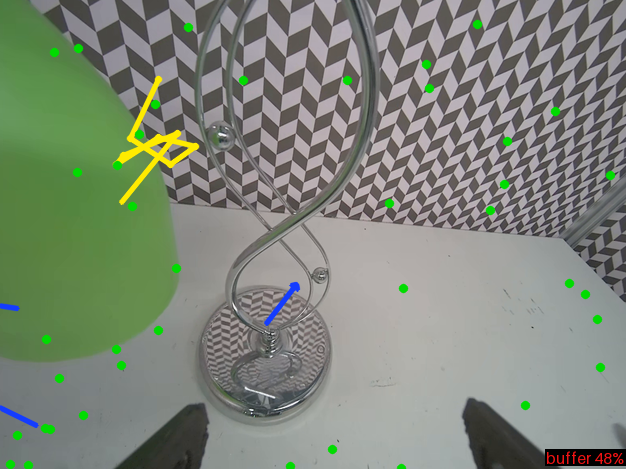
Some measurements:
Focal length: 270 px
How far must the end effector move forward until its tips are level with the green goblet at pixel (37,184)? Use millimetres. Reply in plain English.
The axial distance from the jaws to the green goblet at pixel (37,184) is 11mm.
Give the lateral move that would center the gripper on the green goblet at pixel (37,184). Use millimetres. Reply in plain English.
Seen from the wrist camera, the green goblet at pixel (37,184) is offset from the fingertips by 76mm to the left.
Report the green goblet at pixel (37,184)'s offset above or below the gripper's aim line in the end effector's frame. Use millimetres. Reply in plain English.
Measured in the wrist cam image, the green goblet at pixel (37,184)'s vertical distance from the end effector's aim line is 70mm up.
